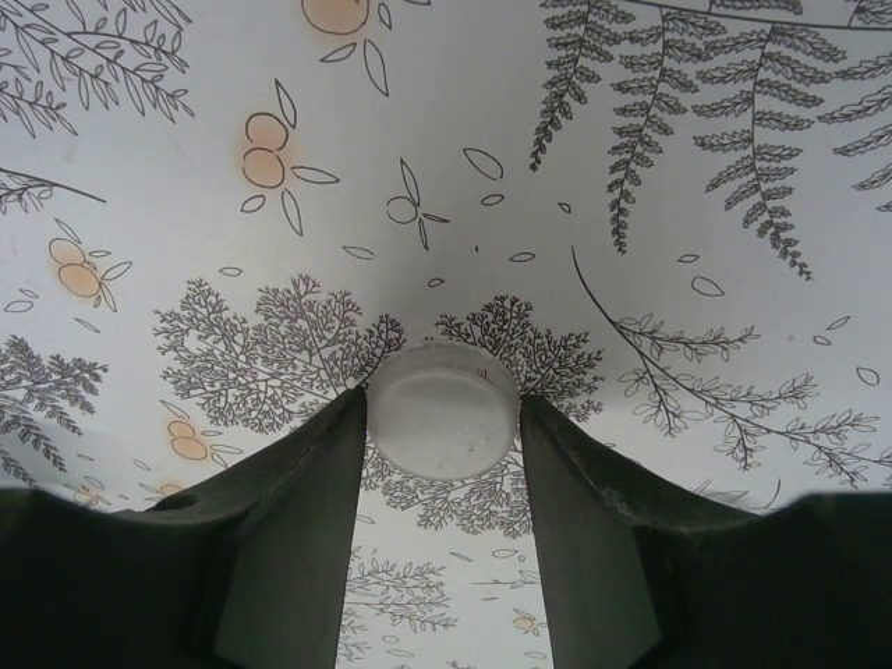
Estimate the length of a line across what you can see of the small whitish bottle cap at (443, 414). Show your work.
Actual size: about 3.9 cm
Endpoints: (443, 340), (443, 480)
Size in pixels = 480 - 340 = 140 px
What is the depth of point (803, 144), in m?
0.109
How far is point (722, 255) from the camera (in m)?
0.123
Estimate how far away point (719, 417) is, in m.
0.148
